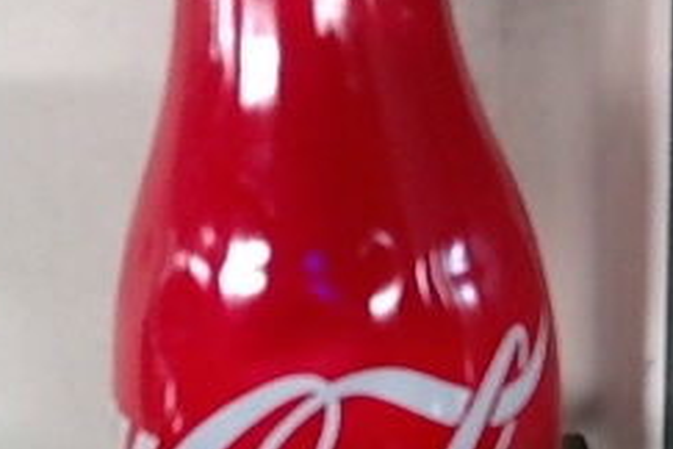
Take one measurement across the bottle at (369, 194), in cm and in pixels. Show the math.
Actual size ~ 3.8 cm
Endpoints: (138, 199), (515, 191)
Apparent size = sqrt((515 - 138)**2 + (199 - 191)**2) = 377 px
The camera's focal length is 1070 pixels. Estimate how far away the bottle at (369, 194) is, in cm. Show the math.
Depth = focal length * actual size / apparent size = 1070 * 3.8 / 377 = 10.8 cm
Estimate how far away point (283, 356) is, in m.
0.099
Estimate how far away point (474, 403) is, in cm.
10.2
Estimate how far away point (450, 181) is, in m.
0.104
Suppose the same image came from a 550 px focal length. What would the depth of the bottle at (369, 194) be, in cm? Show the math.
Depth = focal length * actual size / apparent size = 550 * 3.8 / 377 = 5.5 cm
